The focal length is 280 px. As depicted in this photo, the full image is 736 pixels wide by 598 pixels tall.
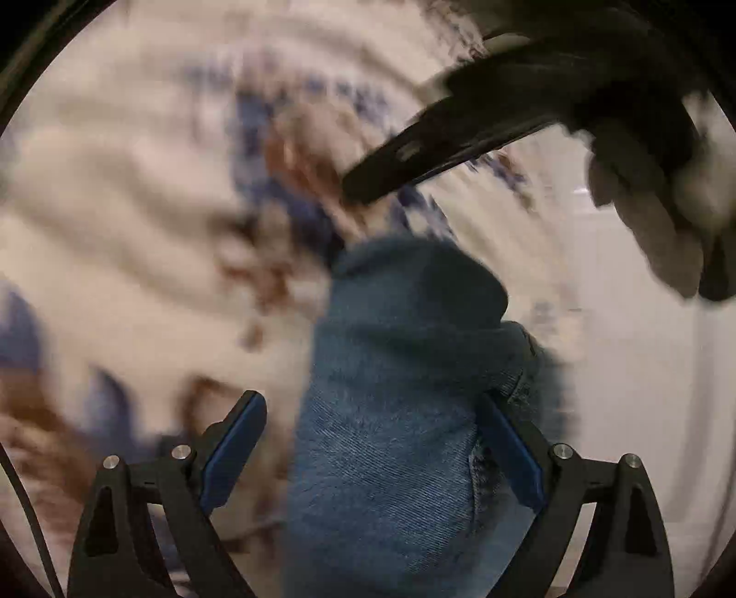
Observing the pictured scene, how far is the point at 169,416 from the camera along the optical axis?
0.313ft

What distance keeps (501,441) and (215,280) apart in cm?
14.0

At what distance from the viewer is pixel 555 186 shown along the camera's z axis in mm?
642

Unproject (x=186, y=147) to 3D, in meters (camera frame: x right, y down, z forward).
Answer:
(-0.101, -0.090, 0.109)

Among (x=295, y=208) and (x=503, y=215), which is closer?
(x=295, y=208)

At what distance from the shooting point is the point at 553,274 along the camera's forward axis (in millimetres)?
454

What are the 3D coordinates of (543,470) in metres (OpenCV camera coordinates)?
(0.051, 0.046, 0.063)

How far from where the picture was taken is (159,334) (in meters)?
0.099

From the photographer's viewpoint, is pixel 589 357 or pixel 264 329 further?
pixel 589 357

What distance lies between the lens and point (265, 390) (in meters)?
0.128

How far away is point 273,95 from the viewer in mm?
143

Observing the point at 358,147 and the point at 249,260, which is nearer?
the point at 249,260

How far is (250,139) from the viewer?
0.134 m

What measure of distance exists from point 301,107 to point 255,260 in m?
0.121

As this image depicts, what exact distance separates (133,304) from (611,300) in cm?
80.6

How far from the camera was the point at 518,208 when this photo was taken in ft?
1.246

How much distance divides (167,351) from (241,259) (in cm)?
5.8
